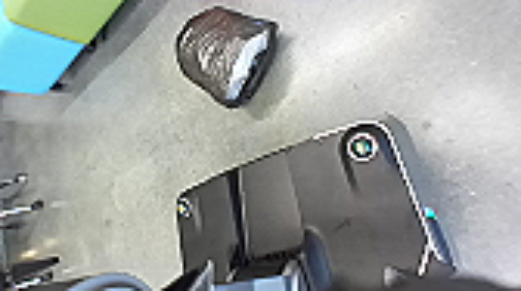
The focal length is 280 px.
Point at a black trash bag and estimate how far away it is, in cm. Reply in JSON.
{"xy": [227, 38], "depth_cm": 87.2}
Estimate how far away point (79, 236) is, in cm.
172.0
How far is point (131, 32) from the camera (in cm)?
144.7
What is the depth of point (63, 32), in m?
1.382
